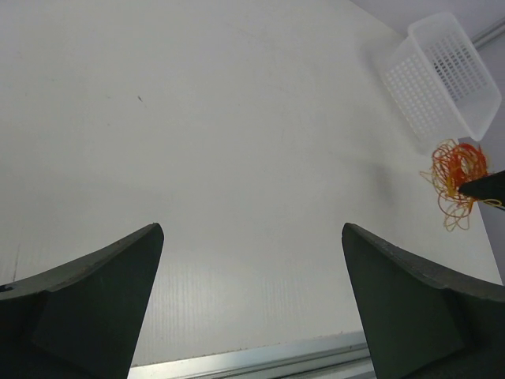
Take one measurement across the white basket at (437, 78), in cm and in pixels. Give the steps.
True size ≈ 24.5 cm
Opposite edges: (408, 30), (475, 140)
Size in pixels = √((475 - 408)² + (140 - 30)²) = 129 px
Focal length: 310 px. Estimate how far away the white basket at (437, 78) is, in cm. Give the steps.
Distance from the camera = focal length · true size / size in pixels = 310 · 24.5 / 129 = 58.9 cm
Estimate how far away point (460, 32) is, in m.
0.794
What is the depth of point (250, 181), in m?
0.384
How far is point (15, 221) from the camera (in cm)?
24.5
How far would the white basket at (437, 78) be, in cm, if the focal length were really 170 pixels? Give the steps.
Distance from the camera = focal length · true size / size in pixels = 170 · 24.5 / 129 = 32.3 cm
